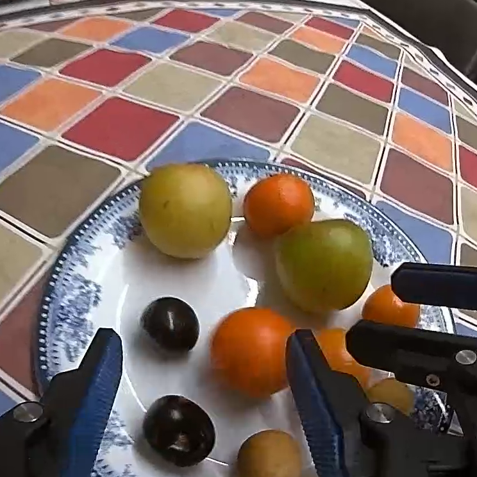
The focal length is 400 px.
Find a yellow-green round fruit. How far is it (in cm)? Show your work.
Position in the image: (184, 200)
Endpoints: (185, 163), (185, 258)
Apparent size = 258 - 163 = 95 px
Actual size ≈ 4.6 cm
Distance from the camera = focal length * actual size / apparent size = 400 * 4.6 / 95 = 19.4 cm
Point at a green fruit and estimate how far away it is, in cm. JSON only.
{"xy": [324, 261], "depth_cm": 17.1}
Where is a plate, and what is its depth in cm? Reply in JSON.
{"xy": [106, 272], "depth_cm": 19.4}
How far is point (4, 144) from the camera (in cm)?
26.1
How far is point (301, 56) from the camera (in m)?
0.399
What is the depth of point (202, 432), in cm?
13.5
